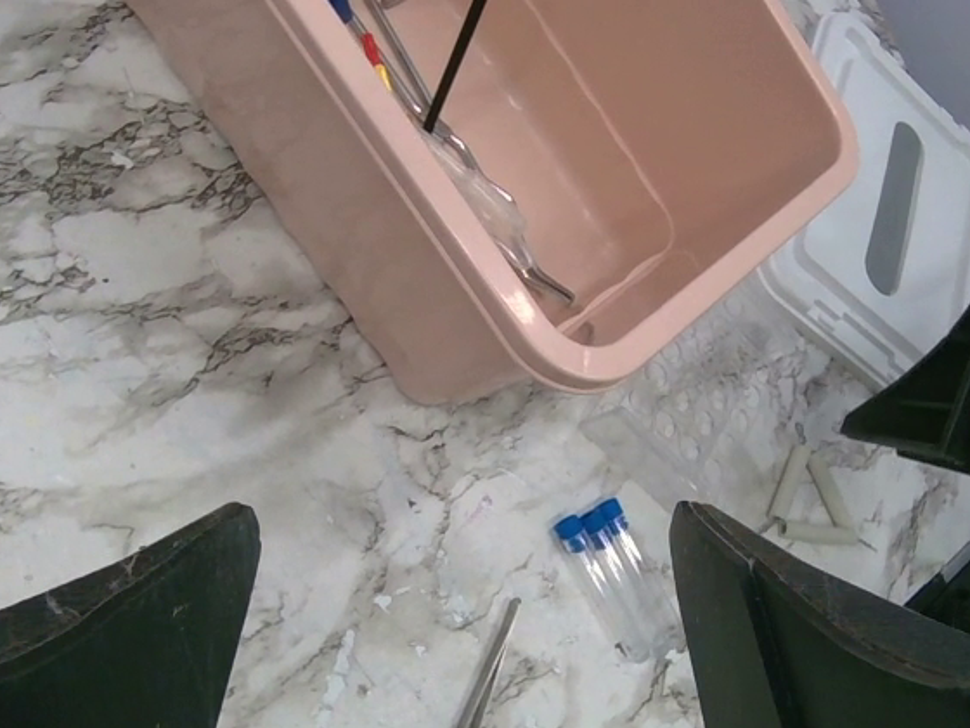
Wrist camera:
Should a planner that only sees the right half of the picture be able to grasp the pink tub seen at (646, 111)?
Yes.
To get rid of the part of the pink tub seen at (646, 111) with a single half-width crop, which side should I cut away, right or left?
Right.
